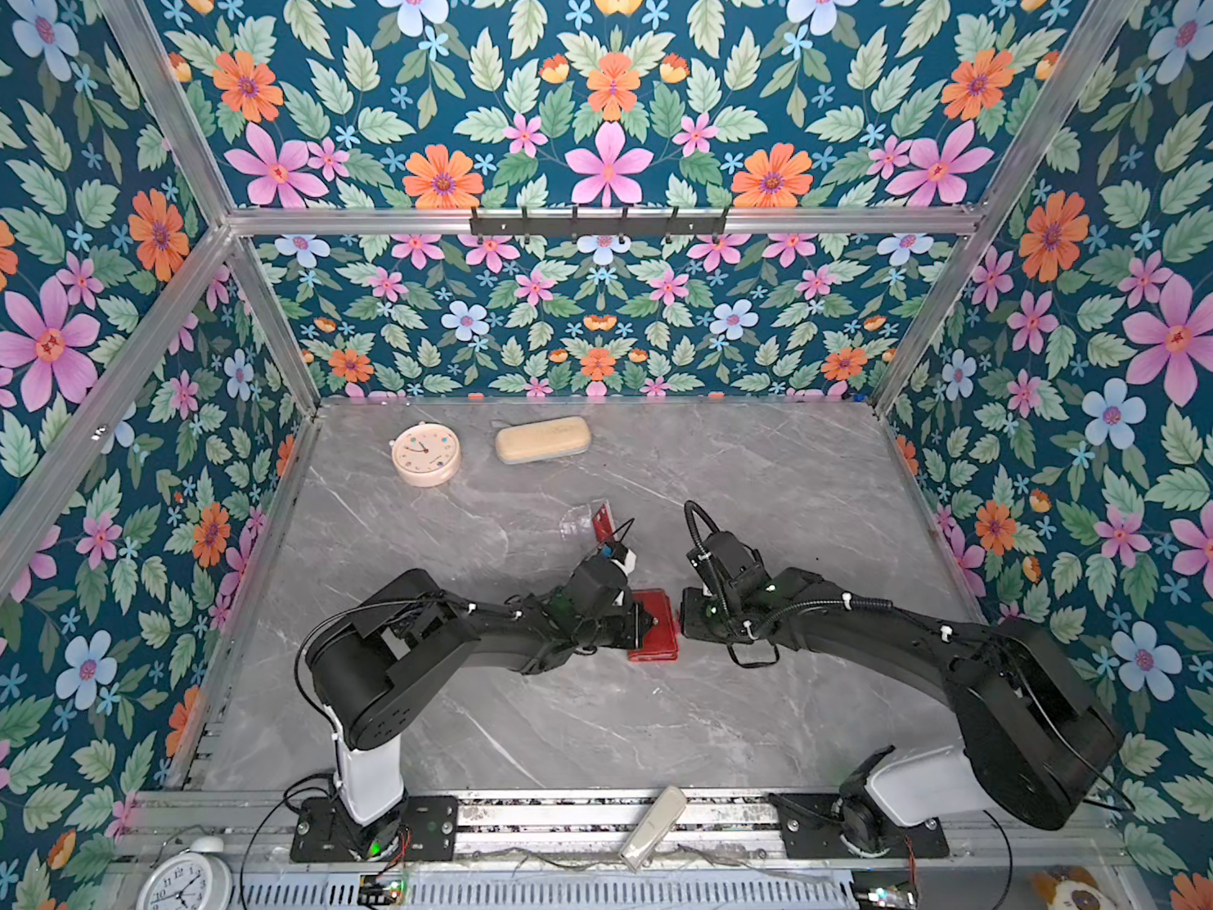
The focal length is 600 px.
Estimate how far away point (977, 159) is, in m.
0.89
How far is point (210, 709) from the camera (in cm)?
90.3
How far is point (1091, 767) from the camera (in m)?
0.44
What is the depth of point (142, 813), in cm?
78.0
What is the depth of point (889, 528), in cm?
104.9
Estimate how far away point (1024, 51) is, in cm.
78.3
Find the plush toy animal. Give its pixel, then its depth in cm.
(1069, 891), 68.9 cm
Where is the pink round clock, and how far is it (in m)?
(426, 453), 1.119 m
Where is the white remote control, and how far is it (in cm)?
(666, 809), 74.8 cm
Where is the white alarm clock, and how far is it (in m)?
(195, 881), 0.694 m
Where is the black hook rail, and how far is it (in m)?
(577, 227), 0.938 m
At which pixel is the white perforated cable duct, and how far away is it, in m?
(303, 893), 0.721 m
